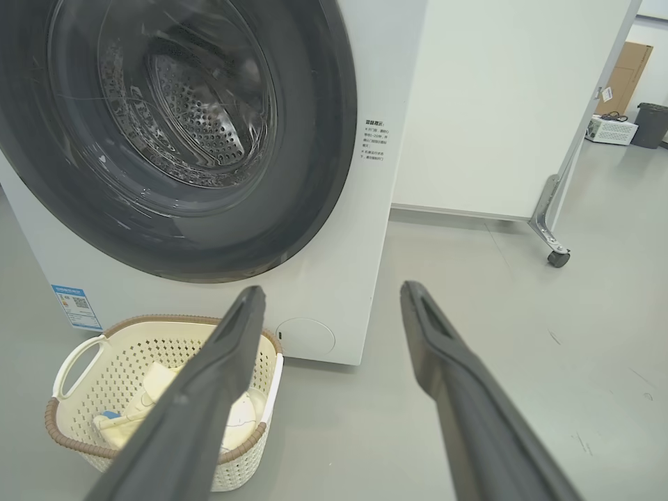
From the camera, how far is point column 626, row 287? 99.7 centimeters
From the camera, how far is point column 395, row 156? 42.6 centimeters
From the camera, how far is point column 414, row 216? 127.4 centimeters
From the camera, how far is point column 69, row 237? 55.0 centimeters
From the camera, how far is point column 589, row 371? 72.5 centimeters
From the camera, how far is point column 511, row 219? 118.6 centimeters
